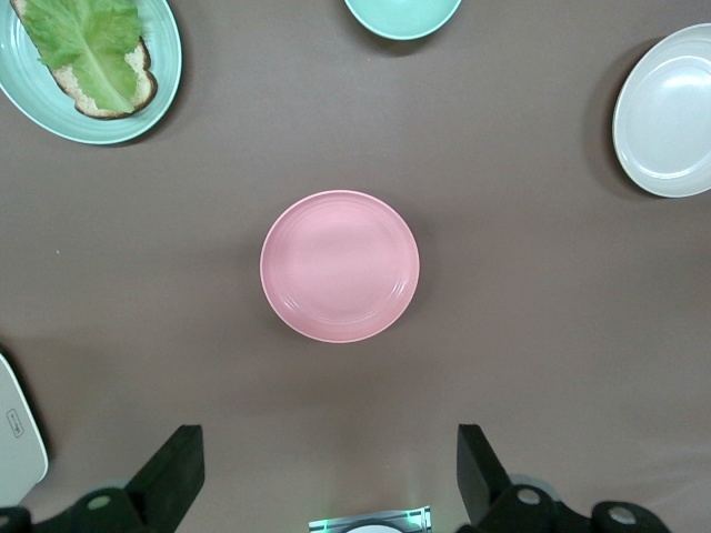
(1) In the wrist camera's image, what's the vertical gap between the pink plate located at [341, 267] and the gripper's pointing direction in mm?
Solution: 33 up
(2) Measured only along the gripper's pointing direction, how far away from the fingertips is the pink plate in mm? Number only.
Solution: 398
